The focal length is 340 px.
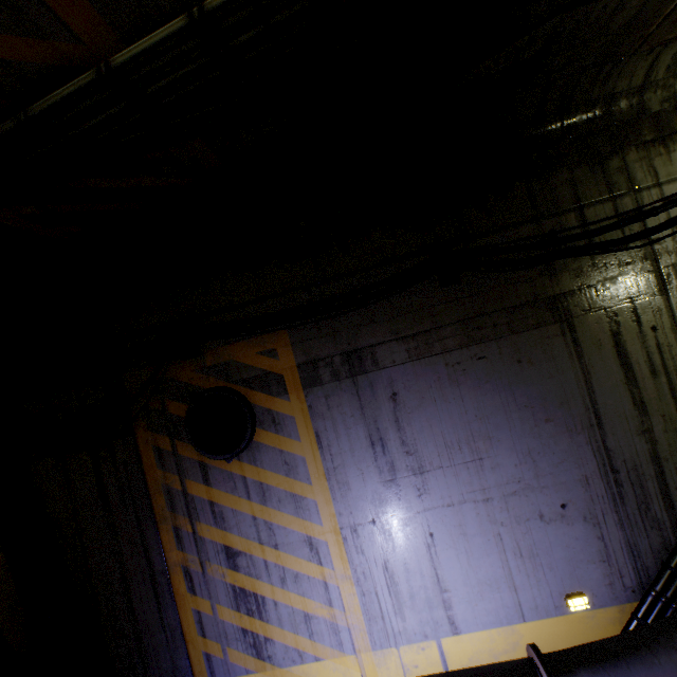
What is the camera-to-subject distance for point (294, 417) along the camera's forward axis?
3.83 m

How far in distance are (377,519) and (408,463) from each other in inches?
28.1

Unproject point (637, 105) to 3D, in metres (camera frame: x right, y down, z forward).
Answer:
(3.10, -2.42, 3.51)

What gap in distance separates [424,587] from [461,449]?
1.55 m

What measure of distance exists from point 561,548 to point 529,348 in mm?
2104

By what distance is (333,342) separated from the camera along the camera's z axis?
3.80 m

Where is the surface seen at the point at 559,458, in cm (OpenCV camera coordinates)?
(231, 126, 355)

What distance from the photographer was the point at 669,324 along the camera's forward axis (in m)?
3.47

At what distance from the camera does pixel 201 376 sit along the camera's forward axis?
3943 mm

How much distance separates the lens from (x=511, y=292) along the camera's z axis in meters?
3.62

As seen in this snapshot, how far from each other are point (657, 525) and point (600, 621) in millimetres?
1152

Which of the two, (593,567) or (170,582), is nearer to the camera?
(593,567)

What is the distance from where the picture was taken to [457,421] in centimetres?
365

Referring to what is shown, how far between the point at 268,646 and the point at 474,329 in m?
4.23

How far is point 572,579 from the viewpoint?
3.51 m

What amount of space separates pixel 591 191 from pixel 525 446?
2775 mm

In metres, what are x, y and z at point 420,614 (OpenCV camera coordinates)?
(0.89, 2.98, 3.66)

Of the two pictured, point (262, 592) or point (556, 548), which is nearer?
point (556, 548)

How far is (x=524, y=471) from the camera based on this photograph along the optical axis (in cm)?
358

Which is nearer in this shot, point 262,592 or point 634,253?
point 634,253

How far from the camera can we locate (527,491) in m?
3.57
